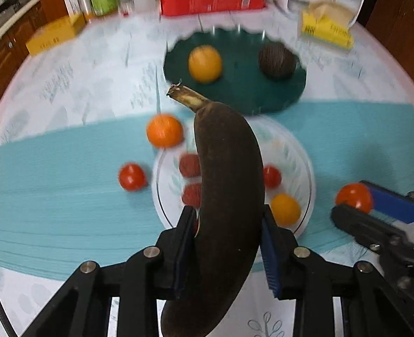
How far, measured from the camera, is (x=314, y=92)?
0.32 meters

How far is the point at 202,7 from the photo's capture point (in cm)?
41.9

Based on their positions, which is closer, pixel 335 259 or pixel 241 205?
pixel 241 205

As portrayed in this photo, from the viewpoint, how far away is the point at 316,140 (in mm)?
277

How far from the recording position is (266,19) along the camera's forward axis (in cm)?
44.1

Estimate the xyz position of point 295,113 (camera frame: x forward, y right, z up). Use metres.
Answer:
(0.297, 0.133, 0.083)

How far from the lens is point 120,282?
7.0 centimetres

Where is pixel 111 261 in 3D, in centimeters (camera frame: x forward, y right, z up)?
(20.9, -10.9, -10.5)

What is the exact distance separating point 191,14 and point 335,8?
350 mm

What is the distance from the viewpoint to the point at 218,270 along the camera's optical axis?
0.322 feet

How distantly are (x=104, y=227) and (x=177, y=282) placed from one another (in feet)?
0.63

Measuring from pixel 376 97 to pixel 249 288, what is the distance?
0.43m

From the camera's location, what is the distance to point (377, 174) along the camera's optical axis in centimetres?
25.1

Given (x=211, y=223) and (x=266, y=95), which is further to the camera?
(x=266, y=95)

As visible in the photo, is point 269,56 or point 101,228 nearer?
point 101,228

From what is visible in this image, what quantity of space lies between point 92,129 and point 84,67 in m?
0.18

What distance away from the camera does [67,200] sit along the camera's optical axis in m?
0.24
